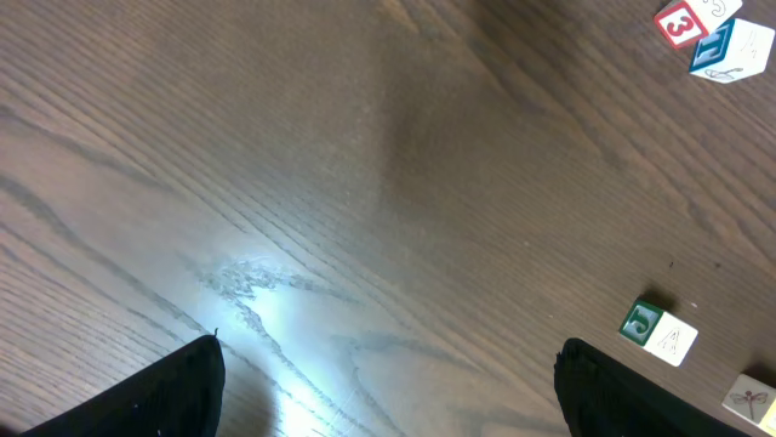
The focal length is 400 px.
Using clock directions with 12 straight ahead, is the block at (663, 335) nearer 9 o'clock or 3 o'clock for someone behind the camera facing the same way?
3 o'clock
Sideways bump of the block at (663, 335) with the gripper: trailing edge is left or right, camera view?
Left
Measuring in pixels up from the bottom edge of the photo, is the end whitish-topped wooden letter cube at (688, 18) at a greater height than the block at (663, 335)?
Yes
